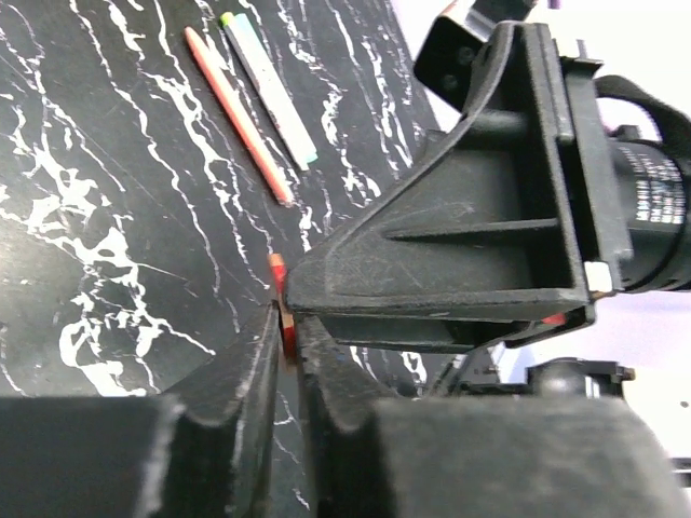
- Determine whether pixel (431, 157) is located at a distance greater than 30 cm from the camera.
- no
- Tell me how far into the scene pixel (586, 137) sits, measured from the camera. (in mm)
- about 156 mm
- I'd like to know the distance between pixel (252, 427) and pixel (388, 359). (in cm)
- about 34.6 cm
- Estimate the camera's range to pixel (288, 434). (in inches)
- about 12.1 in
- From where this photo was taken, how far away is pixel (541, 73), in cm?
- about 15.8 cm
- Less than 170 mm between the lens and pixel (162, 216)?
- no
